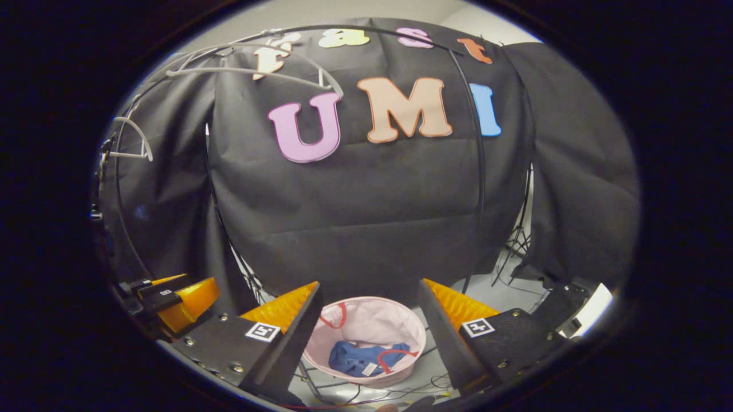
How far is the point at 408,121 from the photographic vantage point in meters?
0.601

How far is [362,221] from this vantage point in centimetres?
71.9

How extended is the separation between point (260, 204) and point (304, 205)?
0.207 m

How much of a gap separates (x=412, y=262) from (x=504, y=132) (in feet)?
2.742

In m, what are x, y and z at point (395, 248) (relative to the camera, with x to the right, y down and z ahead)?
(0.115, 0.182, 0.765)

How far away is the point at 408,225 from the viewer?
0.735 metres

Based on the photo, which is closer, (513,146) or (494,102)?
(494,102)

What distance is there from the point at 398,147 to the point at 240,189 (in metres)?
0.668

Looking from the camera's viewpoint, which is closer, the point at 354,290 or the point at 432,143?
the point at 432,143

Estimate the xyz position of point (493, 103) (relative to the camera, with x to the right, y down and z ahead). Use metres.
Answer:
(0.579, -0.559, 0.550)

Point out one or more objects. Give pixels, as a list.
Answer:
- round pink laundry hamper (366, 323)

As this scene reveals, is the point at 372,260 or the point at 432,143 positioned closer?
the point at 432,143

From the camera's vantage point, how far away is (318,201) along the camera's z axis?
2.273 ft

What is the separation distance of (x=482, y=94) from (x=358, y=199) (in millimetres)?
790

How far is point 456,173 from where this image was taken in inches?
26.65

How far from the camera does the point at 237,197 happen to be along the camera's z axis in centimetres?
63.1

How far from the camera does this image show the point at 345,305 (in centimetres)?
56.9

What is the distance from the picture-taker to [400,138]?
63.1 centimetres
